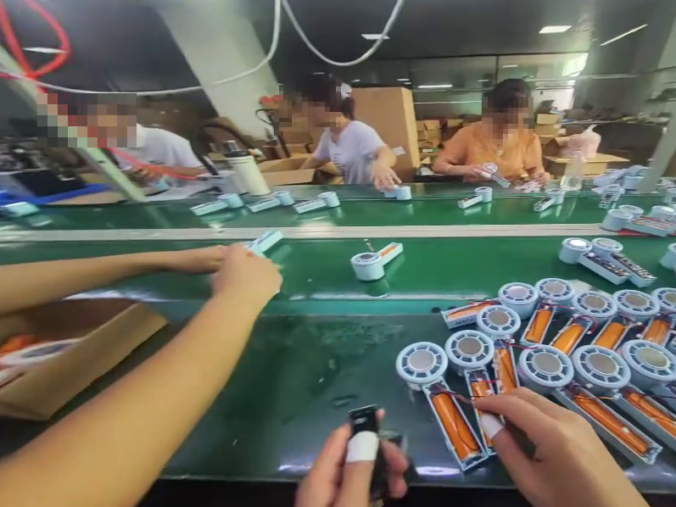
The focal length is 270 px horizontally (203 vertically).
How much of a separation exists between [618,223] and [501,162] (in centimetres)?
74.5

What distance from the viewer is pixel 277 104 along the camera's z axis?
5865 mm

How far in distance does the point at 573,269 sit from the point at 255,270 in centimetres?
64.2

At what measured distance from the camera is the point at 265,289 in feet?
1.588

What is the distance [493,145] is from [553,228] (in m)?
0.726

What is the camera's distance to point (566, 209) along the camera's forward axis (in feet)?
2.916

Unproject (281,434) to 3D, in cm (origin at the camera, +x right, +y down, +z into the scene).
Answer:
(-5.5, 26.3, 34.1)

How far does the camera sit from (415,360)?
0.301 metres

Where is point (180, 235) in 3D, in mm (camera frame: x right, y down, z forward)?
(-427, -70, 1061)

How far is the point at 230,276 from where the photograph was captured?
1.547 feet

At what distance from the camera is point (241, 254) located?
20.29 inches

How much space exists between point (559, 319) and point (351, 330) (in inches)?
12.87

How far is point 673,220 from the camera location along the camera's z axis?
425mm

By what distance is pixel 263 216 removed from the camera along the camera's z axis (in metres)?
1.240

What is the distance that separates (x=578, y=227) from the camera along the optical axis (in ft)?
1.903

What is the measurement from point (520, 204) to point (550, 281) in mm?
1429

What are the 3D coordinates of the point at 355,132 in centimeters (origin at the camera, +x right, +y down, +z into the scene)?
(8.6, -76.5, 136.9)
